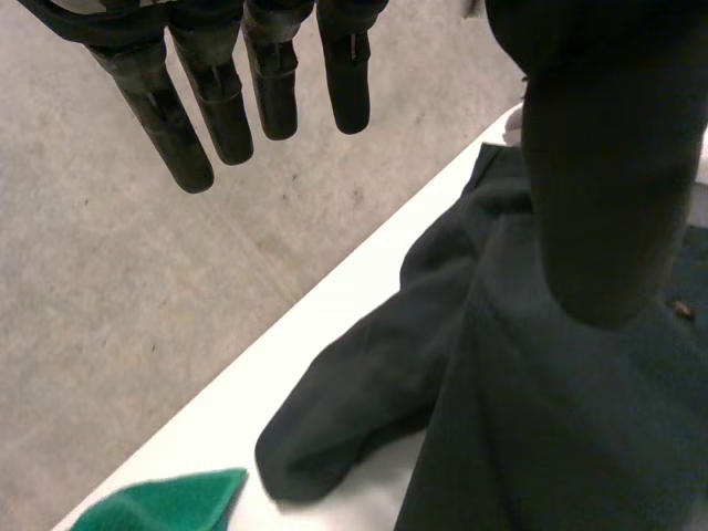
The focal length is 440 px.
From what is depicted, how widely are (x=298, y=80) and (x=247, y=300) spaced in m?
0.379

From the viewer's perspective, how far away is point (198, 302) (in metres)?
0.675

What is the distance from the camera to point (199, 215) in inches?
26.33

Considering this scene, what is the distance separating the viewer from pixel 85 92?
1.940ft

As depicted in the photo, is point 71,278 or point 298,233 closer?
point 71,278

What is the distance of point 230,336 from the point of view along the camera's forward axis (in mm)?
700

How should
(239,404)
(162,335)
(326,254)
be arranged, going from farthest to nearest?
(326,254) → (162,335) → (239,404)

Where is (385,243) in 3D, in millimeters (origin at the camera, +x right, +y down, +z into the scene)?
(50, -42, 713)

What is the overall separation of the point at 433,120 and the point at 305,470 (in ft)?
2.367

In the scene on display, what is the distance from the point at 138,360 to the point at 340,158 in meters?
0.462

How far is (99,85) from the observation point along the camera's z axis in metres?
0.598

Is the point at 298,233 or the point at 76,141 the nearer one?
the point at 76,141

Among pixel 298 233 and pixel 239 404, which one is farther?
pixel 298 233

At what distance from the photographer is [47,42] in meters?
0.568

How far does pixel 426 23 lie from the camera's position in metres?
0.841

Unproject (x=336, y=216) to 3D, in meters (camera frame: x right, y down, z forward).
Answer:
(-0.032, -0.095, 0.775)

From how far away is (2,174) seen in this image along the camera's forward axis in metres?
0.555

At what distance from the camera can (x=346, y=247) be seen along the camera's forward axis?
0.788m

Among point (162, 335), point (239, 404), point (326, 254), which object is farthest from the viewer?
point (326, 254)

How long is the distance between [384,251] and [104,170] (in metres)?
0.421

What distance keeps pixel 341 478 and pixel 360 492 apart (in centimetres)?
2.4

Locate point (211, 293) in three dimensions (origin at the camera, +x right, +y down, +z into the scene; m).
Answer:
(-0.225, 0.038, 0.683)

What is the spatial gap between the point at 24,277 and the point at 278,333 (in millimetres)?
348
